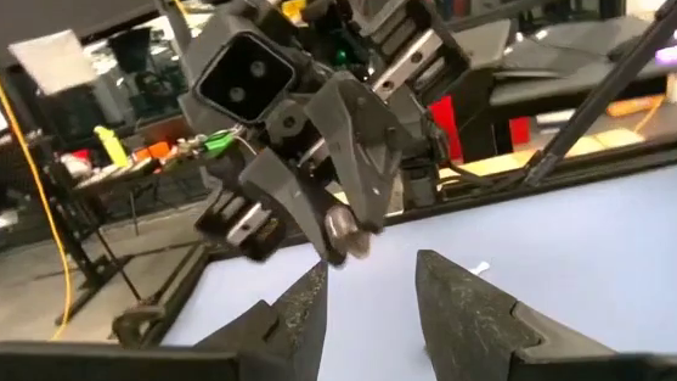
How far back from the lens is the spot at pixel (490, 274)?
approximately 42.4 cm
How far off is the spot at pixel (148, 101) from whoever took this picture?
approximately 334.9 cm
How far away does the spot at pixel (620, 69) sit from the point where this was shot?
approximately 47.8 cm
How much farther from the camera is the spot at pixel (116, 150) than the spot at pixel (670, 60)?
approximately 153.5 cm
